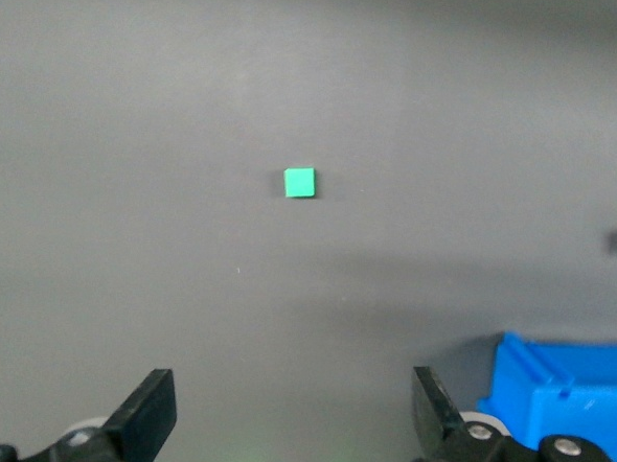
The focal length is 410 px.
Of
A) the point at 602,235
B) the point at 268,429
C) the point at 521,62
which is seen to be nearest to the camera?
the point at 521,62

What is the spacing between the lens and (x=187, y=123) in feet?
1.83

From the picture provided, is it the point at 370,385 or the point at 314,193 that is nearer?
the point at 314,193

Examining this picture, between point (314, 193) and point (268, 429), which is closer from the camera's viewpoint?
point (314, 193)

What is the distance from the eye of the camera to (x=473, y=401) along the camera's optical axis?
62.1cm

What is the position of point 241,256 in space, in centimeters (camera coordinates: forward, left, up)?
(59.2, 9.8, -3.7)

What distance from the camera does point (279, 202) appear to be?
1.881ft

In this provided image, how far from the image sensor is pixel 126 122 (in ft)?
1.84

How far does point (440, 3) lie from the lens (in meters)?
0.51

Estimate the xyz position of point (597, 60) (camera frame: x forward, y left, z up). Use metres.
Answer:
(0.515, -0.374, 0.221)

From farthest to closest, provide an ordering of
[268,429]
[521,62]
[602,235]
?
[268,429] > [602,235] > [521,62]

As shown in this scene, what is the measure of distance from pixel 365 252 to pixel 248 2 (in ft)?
1.19

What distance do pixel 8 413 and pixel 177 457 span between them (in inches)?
11.11

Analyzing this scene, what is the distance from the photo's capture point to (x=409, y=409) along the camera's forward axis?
629mm

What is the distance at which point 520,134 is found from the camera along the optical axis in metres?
0.54

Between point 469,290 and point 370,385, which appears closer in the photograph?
point 469,290

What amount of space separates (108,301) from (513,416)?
0.60 metres

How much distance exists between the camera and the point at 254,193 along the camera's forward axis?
57.3 cm

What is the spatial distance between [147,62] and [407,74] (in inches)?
13.47

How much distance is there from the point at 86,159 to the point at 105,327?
254mm

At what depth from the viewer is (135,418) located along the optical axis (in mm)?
119

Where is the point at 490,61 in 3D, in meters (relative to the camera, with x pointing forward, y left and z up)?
(0.522, -0.237, 0.221)

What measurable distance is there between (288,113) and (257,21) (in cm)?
12.0
